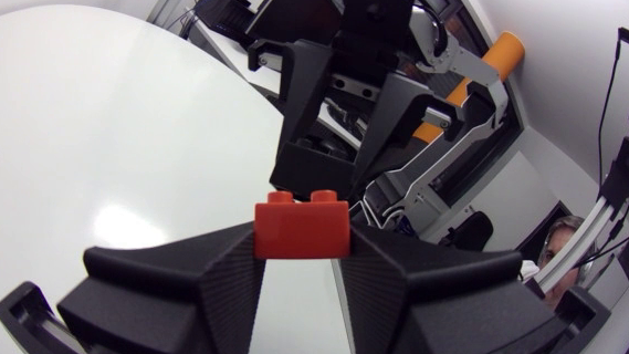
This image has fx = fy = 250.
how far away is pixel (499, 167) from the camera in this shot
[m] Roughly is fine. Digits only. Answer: 2.93
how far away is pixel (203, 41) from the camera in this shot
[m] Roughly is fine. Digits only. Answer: 0.98
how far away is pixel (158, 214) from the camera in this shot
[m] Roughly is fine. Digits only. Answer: 0.25
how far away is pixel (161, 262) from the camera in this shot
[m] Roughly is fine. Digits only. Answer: 0.04
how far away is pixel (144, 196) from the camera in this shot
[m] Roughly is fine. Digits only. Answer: 0.25
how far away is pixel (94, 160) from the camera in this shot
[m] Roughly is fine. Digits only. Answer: 0.21
